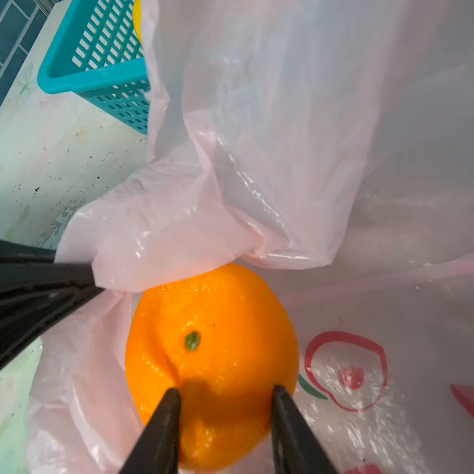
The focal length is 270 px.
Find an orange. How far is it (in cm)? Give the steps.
Location: (211, 344)
Edges: (132, 395), (297, 343)
Size in the image = √((297 - 132)² + (395 - 343)²) = 173 px
Physical size ≈ 6.2 cm
Depth = focal length × physical size / size in the image = 270 × 6.2 / 173 = 9.7 cm
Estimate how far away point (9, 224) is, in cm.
38.8
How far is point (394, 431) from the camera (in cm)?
15.8
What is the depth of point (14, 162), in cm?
44.4
